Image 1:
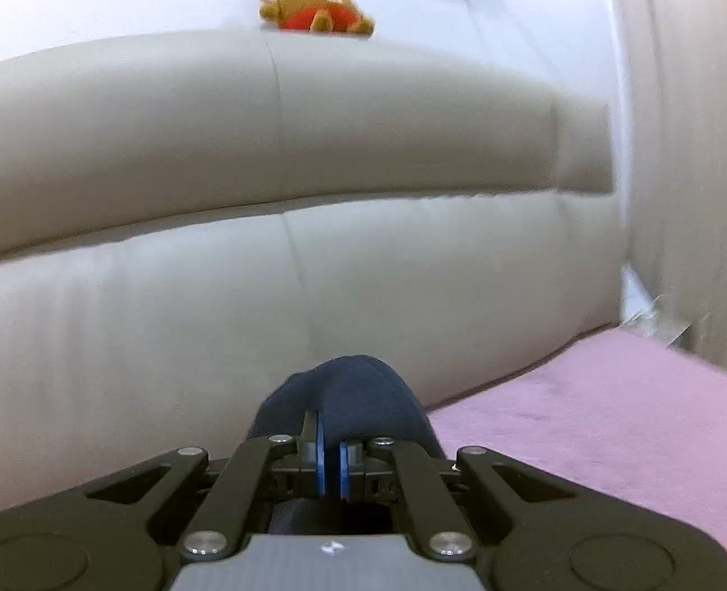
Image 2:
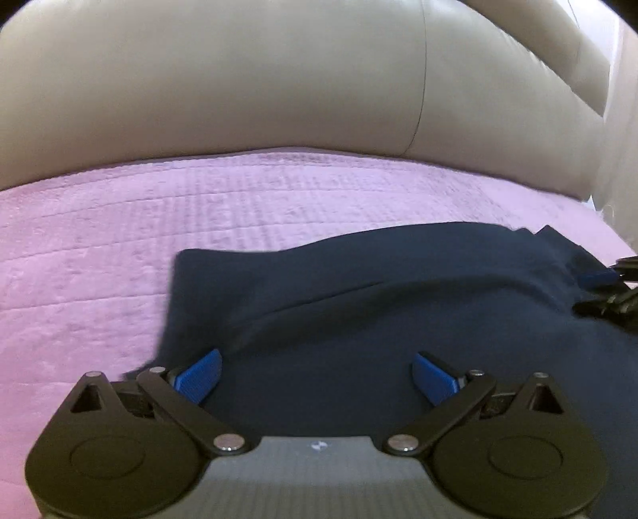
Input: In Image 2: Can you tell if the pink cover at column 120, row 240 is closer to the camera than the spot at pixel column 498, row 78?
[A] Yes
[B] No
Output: [A]
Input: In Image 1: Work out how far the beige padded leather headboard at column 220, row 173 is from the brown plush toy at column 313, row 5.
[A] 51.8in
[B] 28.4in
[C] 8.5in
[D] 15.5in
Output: [D]
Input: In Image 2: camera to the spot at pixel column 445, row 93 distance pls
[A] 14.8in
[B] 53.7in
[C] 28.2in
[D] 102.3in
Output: [A]
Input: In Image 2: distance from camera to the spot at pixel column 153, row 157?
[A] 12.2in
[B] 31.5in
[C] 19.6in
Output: [A]
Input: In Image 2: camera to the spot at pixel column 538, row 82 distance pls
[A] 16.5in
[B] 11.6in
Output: [A]
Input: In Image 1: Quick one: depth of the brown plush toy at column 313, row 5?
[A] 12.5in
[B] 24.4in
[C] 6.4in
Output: [B]
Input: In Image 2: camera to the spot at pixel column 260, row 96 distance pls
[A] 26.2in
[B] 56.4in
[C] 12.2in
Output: [C]
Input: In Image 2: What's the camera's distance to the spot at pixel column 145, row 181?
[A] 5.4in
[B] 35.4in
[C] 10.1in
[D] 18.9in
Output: [C]
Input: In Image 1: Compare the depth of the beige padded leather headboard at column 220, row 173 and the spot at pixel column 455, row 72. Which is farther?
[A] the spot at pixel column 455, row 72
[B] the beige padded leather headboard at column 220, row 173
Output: [A]
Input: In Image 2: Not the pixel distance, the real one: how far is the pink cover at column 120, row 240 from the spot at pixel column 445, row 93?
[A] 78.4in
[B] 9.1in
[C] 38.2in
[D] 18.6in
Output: [D]
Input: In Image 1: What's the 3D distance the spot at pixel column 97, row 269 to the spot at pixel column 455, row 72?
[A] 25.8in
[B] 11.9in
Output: [A]
